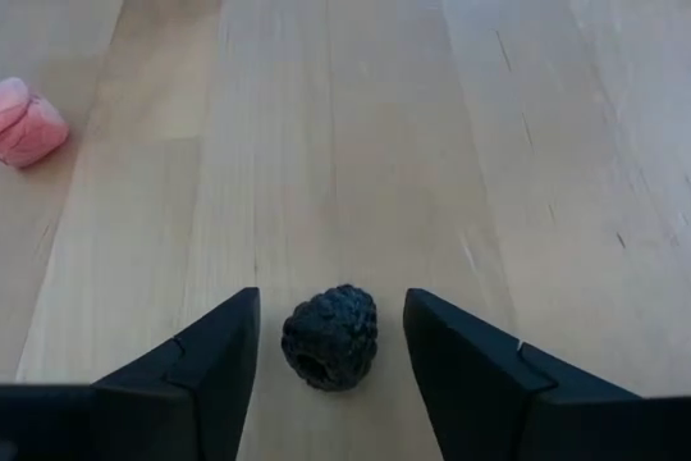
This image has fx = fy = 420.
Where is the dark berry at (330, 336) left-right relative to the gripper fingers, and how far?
Left by 0.1 inches.
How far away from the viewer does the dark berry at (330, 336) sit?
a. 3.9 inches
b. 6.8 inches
a. 3.9 inches
